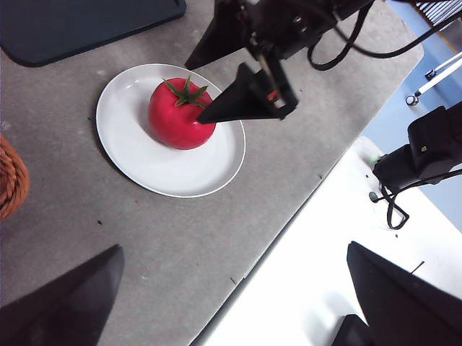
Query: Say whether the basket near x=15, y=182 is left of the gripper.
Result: yes
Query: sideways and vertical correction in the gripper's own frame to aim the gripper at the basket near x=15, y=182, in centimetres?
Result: 17.8 left; 2.8 down
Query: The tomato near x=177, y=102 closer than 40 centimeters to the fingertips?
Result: yes
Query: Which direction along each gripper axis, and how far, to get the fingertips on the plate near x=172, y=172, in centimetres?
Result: 7.9 left; 6.7 down; 26.6 forward
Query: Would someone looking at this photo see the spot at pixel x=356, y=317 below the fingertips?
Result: yes
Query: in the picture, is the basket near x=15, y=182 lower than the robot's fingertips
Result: no
